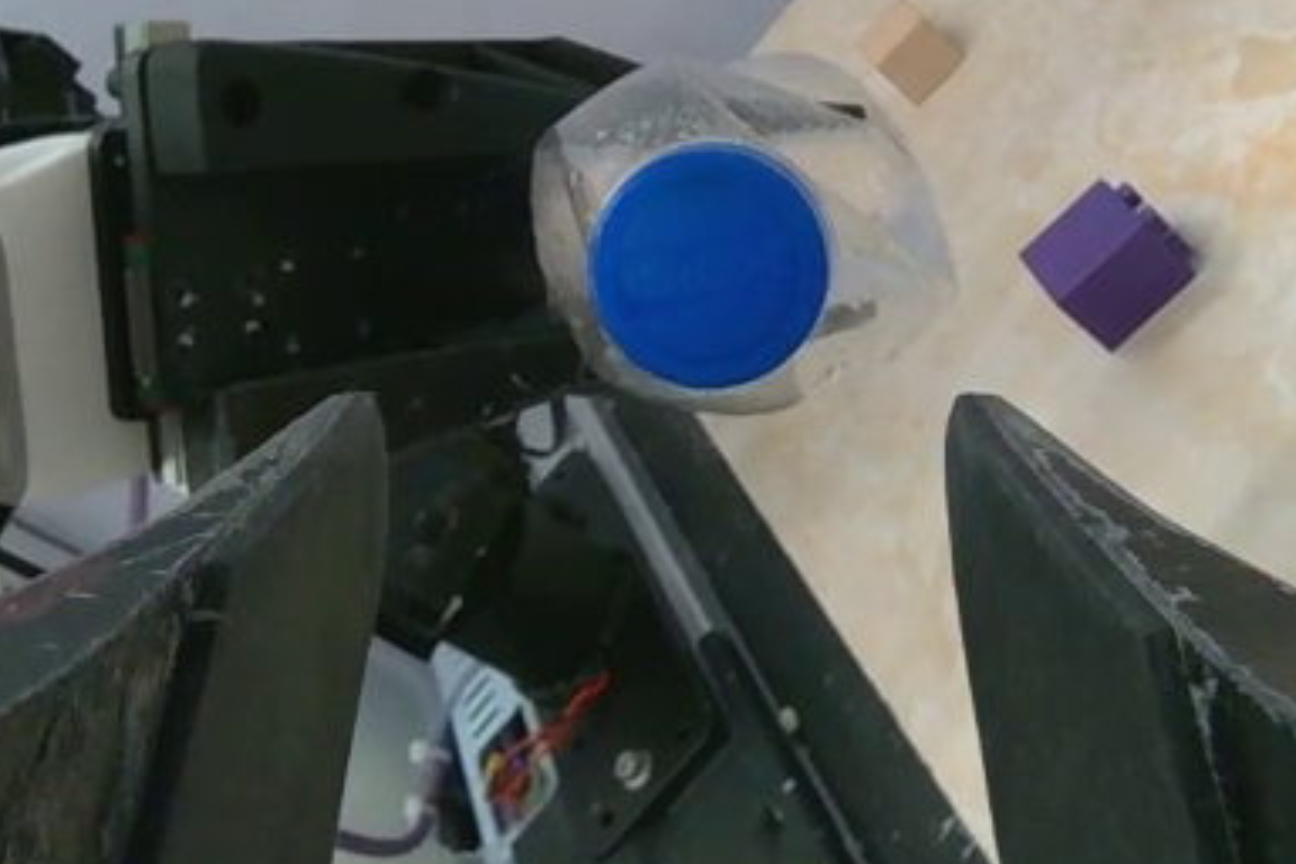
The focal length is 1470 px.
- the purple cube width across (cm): 4.3
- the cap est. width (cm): 2.9
